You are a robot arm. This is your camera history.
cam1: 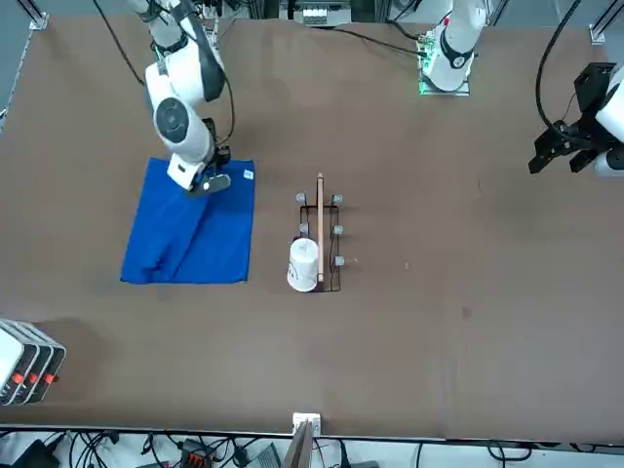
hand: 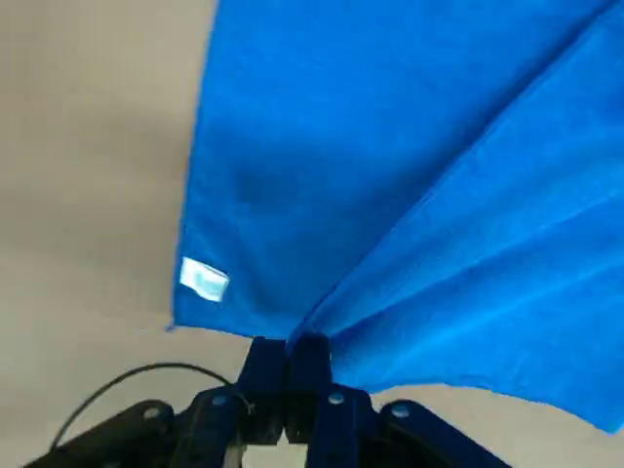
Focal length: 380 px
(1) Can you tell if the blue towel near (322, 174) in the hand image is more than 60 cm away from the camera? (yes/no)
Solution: no
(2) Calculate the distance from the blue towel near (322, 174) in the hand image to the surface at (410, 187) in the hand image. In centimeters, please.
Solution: 5.7 cm
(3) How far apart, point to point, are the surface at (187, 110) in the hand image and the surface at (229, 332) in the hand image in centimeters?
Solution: 16.4 cm
